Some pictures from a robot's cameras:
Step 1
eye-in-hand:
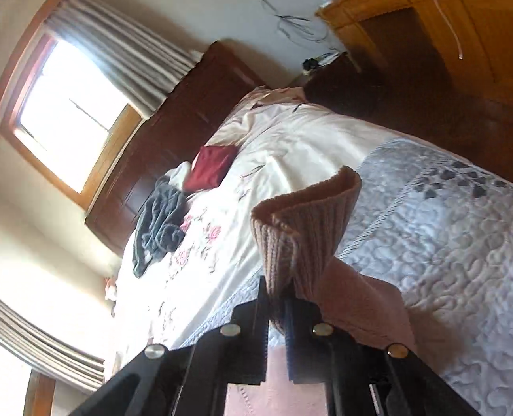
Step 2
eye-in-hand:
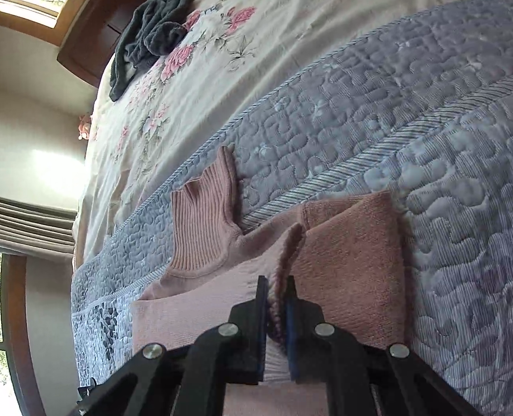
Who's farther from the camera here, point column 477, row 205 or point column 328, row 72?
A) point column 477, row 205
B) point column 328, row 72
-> B
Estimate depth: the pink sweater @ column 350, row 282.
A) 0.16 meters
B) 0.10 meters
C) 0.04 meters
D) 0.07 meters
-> A
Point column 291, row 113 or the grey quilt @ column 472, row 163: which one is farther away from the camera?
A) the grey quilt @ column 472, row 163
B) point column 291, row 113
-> B
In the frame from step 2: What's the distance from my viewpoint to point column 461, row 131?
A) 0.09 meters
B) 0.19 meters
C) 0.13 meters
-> C
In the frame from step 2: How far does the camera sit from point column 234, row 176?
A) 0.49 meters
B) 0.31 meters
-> B
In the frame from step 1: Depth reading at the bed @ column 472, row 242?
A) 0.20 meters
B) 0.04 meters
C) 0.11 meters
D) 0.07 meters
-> A
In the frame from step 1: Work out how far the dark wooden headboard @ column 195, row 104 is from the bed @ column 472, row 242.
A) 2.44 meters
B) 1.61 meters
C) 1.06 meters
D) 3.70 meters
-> B
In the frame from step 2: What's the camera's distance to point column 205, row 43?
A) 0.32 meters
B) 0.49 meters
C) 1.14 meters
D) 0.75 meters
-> B
